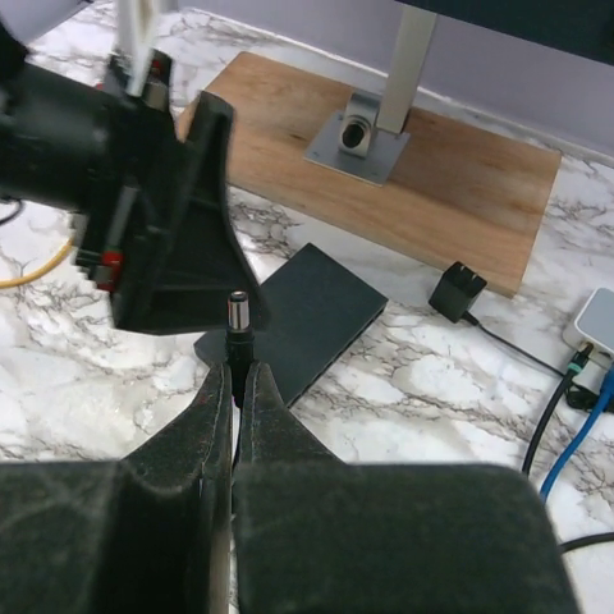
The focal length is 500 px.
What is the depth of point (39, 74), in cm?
19.7
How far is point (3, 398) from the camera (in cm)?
44.9
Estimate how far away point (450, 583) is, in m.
0.029
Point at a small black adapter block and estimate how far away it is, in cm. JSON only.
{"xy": [458, 288], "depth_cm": 45.3}
